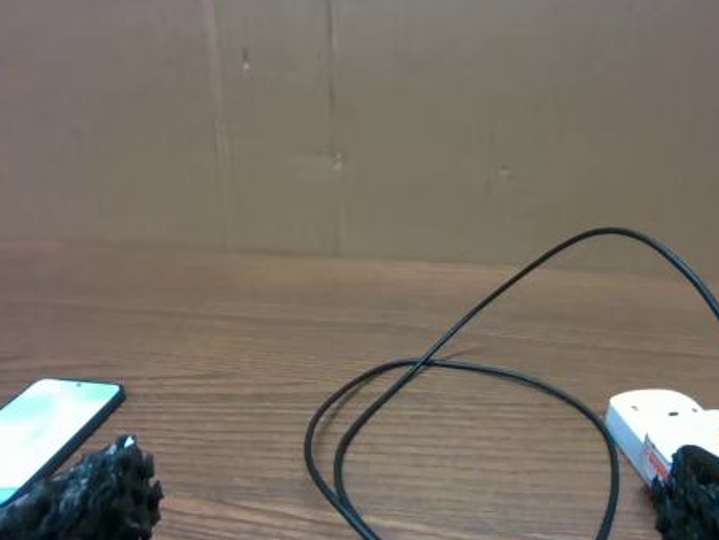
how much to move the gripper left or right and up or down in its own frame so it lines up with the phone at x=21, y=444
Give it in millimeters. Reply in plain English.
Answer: The alignment correction needed for the phone at x=21, y=444 in the tool frame is 263 millimeters to the left and 172 millimeters down.
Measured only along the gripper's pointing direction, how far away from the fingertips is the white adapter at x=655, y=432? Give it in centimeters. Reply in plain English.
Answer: The gripper's remaining advance to be level with the white adapter at x=655, y=432 is 16.6 centimeters.
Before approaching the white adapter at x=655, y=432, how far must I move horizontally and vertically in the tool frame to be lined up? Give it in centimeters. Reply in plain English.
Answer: In the tool frame, pointing the fingers straight at the white adapter at x=655, y=432 calls for a shift of 13.7 centimeters to the right and 13.5 centimeters down.
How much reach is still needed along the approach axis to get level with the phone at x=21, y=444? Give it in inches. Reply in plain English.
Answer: In the gripper's forward direction, the gap from the tips to the phone at x=21, y=444 measures 7.6 inches.
